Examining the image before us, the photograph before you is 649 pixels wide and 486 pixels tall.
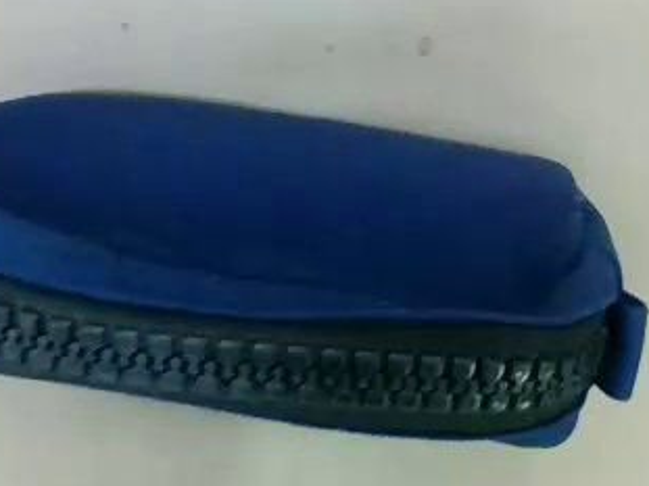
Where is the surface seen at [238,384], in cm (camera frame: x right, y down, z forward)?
(-2.0, 3.3, 17.0)

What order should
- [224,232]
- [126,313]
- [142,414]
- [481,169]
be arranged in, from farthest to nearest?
[142,414]
[481,169]
[224,232]
[126,313]

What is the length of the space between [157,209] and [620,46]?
17.3 centimetres

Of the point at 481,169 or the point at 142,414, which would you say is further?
the point at 142,414

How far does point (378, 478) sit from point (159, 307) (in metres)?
0.15

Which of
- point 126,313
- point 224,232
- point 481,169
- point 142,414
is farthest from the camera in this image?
point 142,414

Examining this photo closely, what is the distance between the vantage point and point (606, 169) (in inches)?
10.26

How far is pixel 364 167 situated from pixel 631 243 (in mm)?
117

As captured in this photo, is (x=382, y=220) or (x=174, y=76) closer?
(x=382, y=220)

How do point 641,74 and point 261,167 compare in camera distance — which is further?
point 641,74

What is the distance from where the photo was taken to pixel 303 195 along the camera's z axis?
205 millimetres

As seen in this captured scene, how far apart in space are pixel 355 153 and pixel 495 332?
0.07 meters

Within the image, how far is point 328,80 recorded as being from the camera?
9.69 inches

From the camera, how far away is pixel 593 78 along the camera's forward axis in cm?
25.3

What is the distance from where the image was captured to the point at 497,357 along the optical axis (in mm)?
176

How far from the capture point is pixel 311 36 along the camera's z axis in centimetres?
24.3

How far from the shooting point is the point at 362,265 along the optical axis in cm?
19.2

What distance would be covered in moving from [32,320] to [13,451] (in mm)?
134

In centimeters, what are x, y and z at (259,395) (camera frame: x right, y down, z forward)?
(-1.5, 3.5, 17.2)

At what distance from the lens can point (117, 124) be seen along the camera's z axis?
0.21 m

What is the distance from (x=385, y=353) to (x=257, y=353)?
29 mm

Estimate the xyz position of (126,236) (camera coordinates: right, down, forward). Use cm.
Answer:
(-4.8, -0.2, 18.0)

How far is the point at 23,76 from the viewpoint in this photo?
0.779ft
